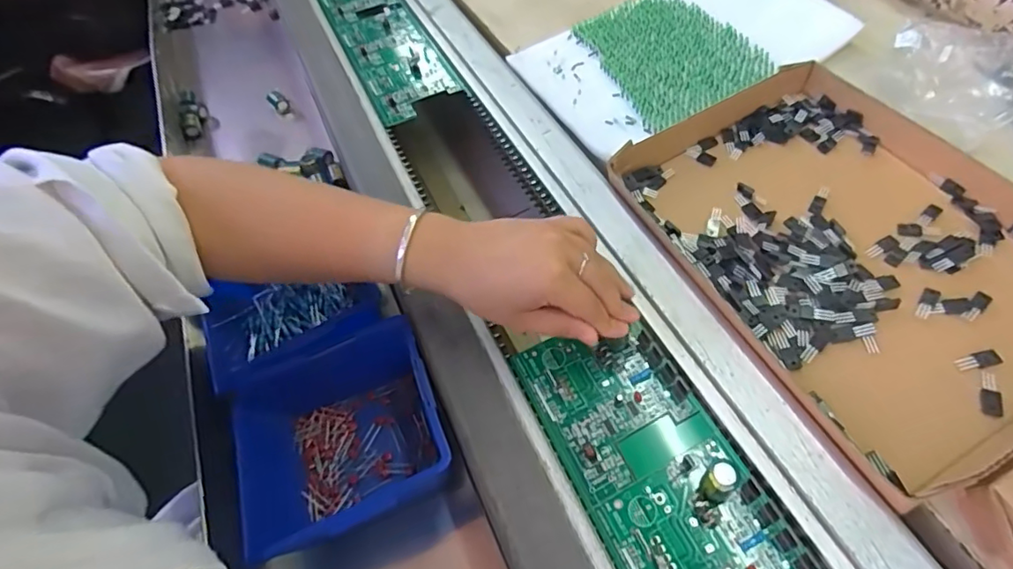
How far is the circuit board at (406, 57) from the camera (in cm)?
63.7
